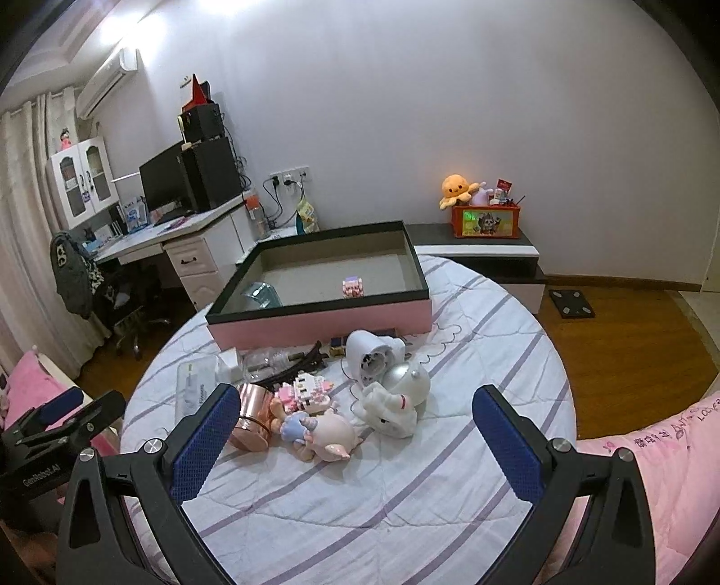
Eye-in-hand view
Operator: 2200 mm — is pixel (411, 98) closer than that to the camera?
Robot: Yep
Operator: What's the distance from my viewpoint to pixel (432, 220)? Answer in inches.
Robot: Around 54.9 in
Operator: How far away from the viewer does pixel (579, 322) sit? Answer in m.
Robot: Around 1.134 m
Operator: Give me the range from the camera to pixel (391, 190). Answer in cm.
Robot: Around 134.2 cm
